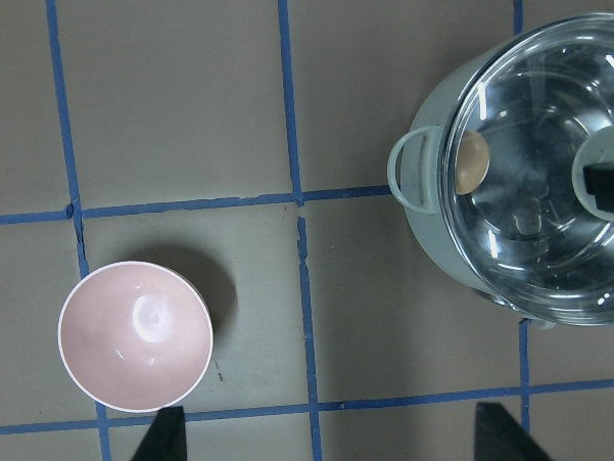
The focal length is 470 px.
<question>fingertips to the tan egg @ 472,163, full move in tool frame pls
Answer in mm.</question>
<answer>Right 153 millimetres / up 103 millimetres / forward 289 millimetres</answer>
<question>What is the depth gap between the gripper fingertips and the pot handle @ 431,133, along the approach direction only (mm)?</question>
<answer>~243 millimetres</answer>
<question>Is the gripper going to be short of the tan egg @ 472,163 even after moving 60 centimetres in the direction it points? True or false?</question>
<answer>False</answer>
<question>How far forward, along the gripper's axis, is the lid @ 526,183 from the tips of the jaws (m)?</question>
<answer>~0.330 metres</answer>
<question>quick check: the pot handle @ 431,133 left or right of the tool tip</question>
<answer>Right</answer>
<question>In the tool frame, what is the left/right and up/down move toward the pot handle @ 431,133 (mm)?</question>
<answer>Right 101 millimetres / up 124 millimetres</answer>
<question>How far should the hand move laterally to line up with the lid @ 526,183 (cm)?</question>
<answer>Right 22.3 centimetres</answer>
